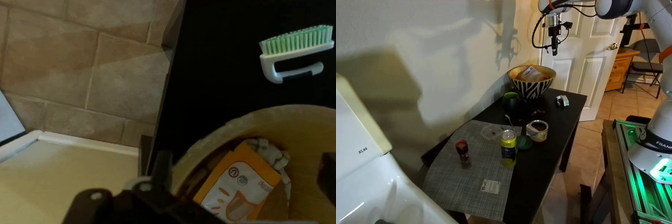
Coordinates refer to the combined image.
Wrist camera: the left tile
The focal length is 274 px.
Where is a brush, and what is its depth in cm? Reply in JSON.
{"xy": [297, 52], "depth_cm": 39.1}
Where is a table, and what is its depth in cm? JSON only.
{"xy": [221, 85], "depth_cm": 40.2}
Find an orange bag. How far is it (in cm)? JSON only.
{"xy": [239, 187], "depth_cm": 30.2}
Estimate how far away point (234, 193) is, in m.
0.303
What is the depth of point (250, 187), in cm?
30.2
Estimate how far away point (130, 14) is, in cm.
103.7
